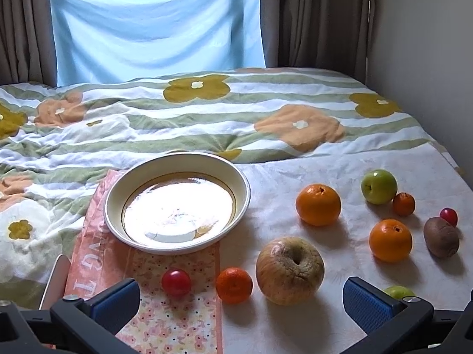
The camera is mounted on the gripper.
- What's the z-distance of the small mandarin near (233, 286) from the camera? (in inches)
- Close to 12.6 inches.
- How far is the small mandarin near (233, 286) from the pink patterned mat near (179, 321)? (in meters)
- That's roughly 0.070 meters.
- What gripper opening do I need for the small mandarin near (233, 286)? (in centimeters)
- Around 3.9 centimeters across.
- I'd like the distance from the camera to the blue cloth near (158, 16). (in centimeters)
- 135.8 centimeters, roughly.
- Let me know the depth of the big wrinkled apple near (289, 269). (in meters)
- Close to 0.297 meters.
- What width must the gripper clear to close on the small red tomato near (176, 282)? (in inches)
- Close to 1.3 inches.
